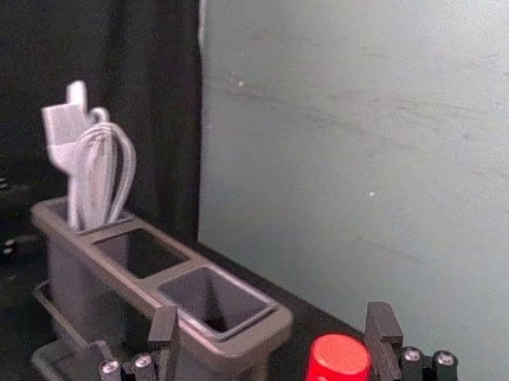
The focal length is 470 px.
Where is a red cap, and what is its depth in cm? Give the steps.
Location: (340, 359)
Edges: (308, 367), (367, 376)
Apparent span = √((367 - 308)² + (376 - 367)²) = 60 px
Actual span ≈ 2.9 cm
Depth = focal length · actual span / apparent span = 470 · 2.9 / 60 = 22.7 cm
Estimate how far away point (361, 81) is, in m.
0.794
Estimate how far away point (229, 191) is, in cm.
105.9
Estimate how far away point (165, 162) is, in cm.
107.4
